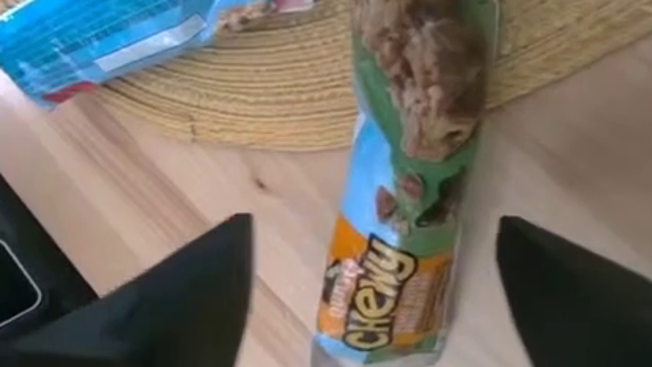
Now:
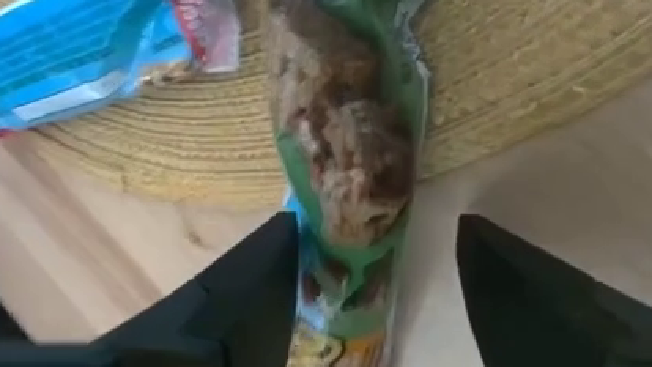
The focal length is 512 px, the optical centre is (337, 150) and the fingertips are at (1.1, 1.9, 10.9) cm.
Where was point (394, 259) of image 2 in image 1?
[465, 180]
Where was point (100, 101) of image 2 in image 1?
[176, 49]
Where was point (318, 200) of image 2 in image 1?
[399, 117]
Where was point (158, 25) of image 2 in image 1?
out of view
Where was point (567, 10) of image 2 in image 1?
out of view
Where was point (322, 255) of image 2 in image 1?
[397, 171]
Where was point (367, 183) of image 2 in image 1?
[445, 100]
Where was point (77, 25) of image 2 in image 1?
out of view
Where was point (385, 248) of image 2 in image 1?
[457, 165]
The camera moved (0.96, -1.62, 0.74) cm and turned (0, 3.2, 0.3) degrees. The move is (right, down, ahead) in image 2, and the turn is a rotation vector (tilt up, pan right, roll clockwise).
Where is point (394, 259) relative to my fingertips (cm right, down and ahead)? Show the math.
Same point in image 1: (465, 180)
Lens distortion: small
With the camera's turn undone = (465, 180) rotated by (0, -3.2, -0.3) degrees = (435, 179)
Disparity in y = 179 - 259 = -80 px
Pixels from centre = 179 - 150 = 29 px
Depth = (focal length × move down - pixels from centre × move ahead) / disparity = (512 × (-1.62) - 29 × 0.74) / (-80) = (-829.44 - 21.46) / (-80) = -850.9 / (-80) = 10.6 cm
Right of the camera = (x - centre x) × depth / focal length = (394 - 337) × 10.6 / 512 = 1.2 cm
Down from the camera = (y - centre y) × depth / focal length = (259 - 150) × 10.6 / 512 = 2.3 cm
From the fingertips = (right, down, depth) - fingertips = (1.2, 2.3, 10.6) - (1.1, 1.9, 10.9) = (0.1, 0.4, -0.3) cm
Would the fingertips close on that exact spot? yes
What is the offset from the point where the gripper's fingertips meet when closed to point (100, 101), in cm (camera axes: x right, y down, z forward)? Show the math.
Same point in image 1: (176, 49)
Lens distortion: small
With the camera's turn undone = (176, 49) rotated by (0, -3.2, -0.3) degrees = (143, 48)
Disparity in y = 48 - 101 = -53 px
Pixels from centre = 48 - 150 = -102 px
Depth = (focal length × move down - pixels from centre × move ahead) / disparity = (512 × (-1.62) - (-102) × 0.74) / (-53) = (-829.44 - (-75.48)) / (-53) = -753.96 / (-53) = 14.2 cm
Right of the camera = (x - centre x) × depth / focal length = (100 - 337) × 14.2 / 512 = -6.6 cm
Down from the camera = (y - centre y) × depth / focal length = (101 - 150) × 14.2 / 512 = -1.4 cm
From the fingertips = (right, down, depth) - fingertips = (-6.6, -1.4, 14.2) - (1.1, 1.9, 10.9) = (-7.7, -3.3, 3.3) cm
Would the fingertips close on that exact spot? no
